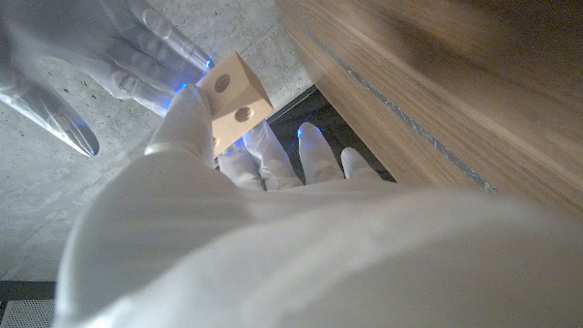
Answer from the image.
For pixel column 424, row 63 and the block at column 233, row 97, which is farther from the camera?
Pixel column 424, row 63.
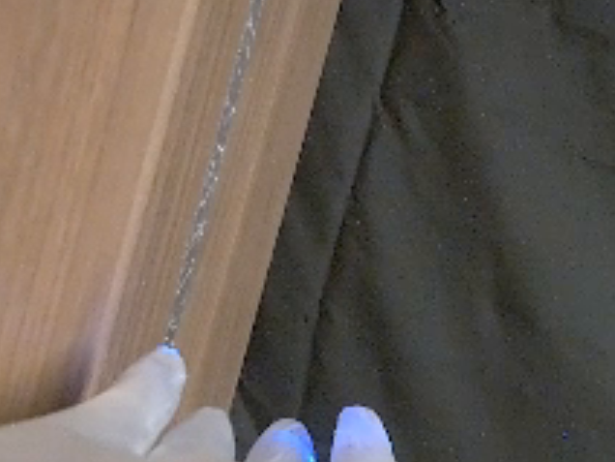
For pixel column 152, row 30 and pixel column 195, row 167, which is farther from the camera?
Pixel column 195, row 167.
